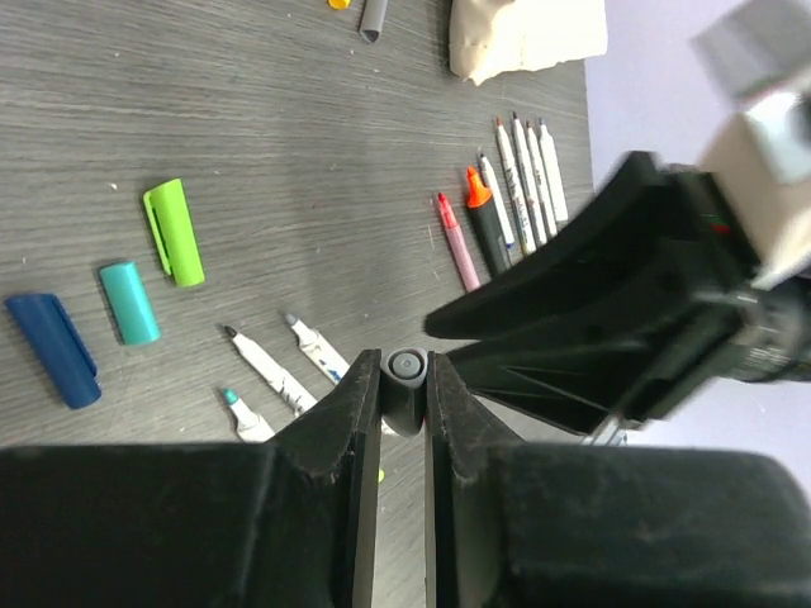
the green cap at x=165, y=202 long side ... 4.0 cm
the green cap at x=165, y=202 span across ... 1.5 cm
the orange cap at x=479, y=193 distance from lens ... 37.5 cm
